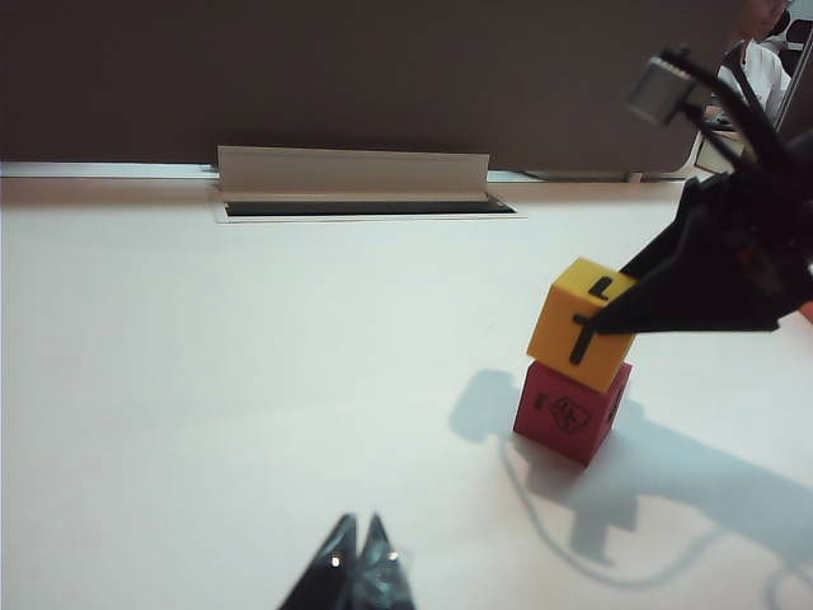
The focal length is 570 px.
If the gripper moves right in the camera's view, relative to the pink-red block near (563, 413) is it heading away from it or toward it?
toward it
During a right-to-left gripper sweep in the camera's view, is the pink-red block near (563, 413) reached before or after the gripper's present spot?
before
